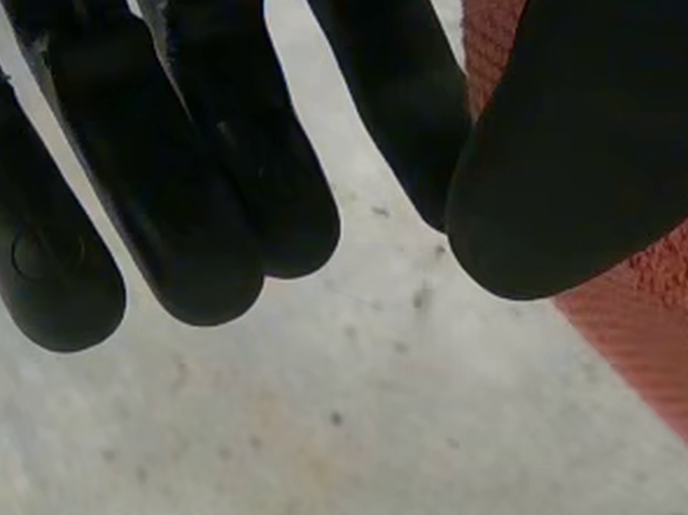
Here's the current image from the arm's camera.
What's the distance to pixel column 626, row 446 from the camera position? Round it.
54 centimeters
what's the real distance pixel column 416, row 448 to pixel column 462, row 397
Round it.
5 centimeters
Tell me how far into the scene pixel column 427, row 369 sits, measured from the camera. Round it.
62 centimeters
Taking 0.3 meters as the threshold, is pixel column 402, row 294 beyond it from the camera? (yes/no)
Yes
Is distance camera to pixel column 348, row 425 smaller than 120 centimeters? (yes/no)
Yes
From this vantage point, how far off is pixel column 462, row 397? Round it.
60 centimeters
